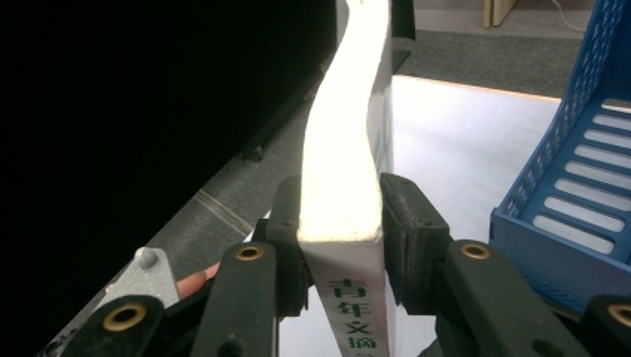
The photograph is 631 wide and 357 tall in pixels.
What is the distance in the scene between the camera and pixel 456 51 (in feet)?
5.000

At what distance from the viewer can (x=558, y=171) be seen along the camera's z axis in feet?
1.055

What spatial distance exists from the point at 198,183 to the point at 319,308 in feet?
3.717

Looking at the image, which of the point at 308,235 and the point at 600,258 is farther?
the point at 600,258

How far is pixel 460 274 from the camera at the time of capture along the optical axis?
0.063m

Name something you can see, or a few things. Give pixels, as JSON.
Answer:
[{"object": "white page block", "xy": [346, 149]}]

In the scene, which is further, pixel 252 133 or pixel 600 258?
pixel 252 133

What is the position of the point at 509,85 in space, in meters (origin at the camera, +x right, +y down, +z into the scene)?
(0.778, -0.375, 1.285)

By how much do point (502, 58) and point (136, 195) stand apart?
1.582m

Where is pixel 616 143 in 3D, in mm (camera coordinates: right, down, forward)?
(302, -36, 321)

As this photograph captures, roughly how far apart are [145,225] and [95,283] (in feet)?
0.858

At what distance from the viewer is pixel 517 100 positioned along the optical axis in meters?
0.400

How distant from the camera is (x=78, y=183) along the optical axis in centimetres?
99.6

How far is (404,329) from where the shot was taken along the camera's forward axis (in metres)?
0.291

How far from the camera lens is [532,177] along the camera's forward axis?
27.7cm

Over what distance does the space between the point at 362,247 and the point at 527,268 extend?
0.795ft

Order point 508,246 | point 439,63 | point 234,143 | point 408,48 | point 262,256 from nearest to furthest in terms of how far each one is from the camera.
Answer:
point 262,256 < point 508,246 < point 234,143 < point 439,63 < point 408,48

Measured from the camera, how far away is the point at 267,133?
1.543m
